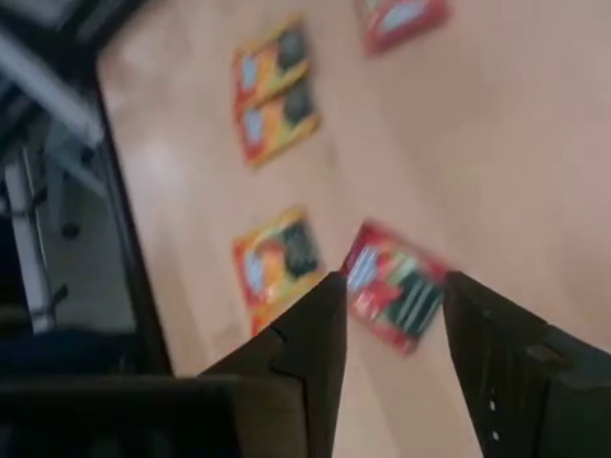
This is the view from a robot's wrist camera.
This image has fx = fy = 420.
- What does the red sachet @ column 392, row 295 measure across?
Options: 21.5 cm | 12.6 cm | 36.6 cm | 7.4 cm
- 7.4 cm
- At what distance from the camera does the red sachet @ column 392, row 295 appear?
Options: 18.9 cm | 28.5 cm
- 28.5 cm
